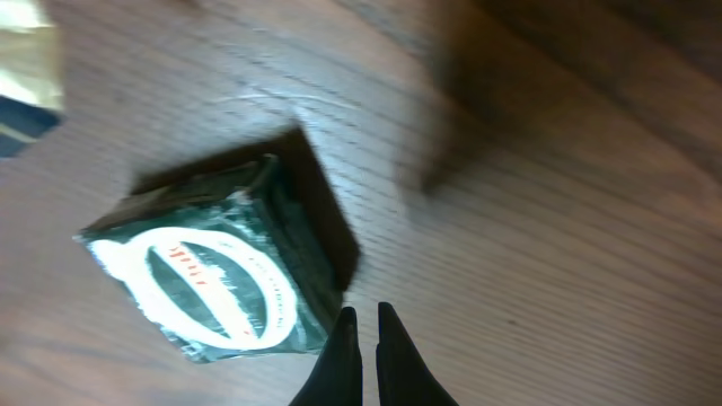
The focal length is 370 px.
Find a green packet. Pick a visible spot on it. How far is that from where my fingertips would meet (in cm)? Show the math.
Where the fingertips would meet: pixel (356, 335), depth ≈ 9.5 cm
Green packet: pixel (204, 243), depth ≈ 9.8 cm
Forward = object depth - fingertip depth = 9.8 - 9.5 = 0.3 cm
Right of the fingertips ≈ -4.1 cm
Down from the fingertips ≈ -2.4 cm
Straight-line distance = √(forward² + right² + down²) = √(0.3² + (-4.1)² + (-2.4)²) = 4.8 cm
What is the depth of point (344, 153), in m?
0.107
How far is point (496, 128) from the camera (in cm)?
9.7
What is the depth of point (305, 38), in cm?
9.1
